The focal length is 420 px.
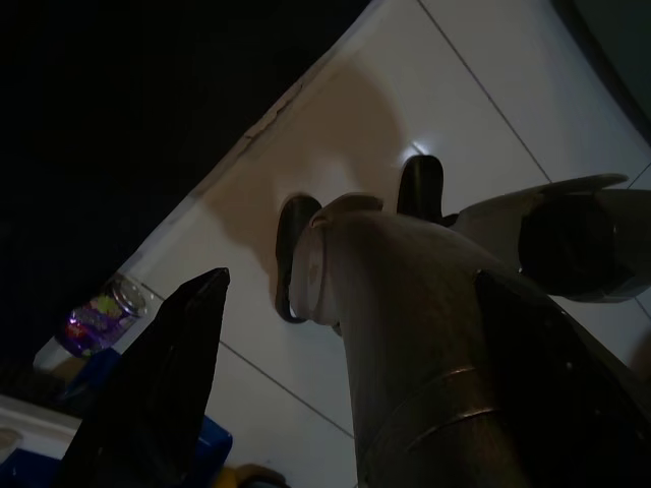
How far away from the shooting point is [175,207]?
22.49 inches

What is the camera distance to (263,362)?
0.66m

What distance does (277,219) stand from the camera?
621mm

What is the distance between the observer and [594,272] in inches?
12.11

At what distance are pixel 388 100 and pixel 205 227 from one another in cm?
33.1

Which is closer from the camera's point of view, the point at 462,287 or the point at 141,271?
the point at 462,287

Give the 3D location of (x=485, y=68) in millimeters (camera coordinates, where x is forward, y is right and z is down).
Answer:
(637, 245, -268)

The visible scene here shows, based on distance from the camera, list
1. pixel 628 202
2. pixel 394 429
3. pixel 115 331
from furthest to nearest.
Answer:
pixel 115 331 > pixel 628 202 > pixel 394 429

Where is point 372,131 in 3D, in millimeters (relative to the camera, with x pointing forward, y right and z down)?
(629, 69, -167)

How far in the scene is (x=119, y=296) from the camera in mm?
564

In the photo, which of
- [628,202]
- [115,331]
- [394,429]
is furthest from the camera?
[115,331]

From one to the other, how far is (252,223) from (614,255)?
0.45m

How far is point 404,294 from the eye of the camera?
0.13 metres

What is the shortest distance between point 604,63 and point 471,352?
0.81 meters

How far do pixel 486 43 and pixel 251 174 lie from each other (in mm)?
411

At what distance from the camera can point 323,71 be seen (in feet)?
1.90

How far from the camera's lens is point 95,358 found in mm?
576

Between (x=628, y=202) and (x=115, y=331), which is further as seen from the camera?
(x=115, y=331)

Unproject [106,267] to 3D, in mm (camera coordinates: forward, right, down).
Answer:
(549, -294, 35)

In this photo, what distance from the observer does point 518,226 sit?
0.37 meters

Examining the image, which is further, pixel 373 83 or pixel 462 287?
pixel 373 83

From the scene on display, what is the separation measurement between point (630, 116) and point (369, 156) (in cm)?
49.6

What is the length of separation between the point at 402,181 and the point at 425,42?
0.21 m
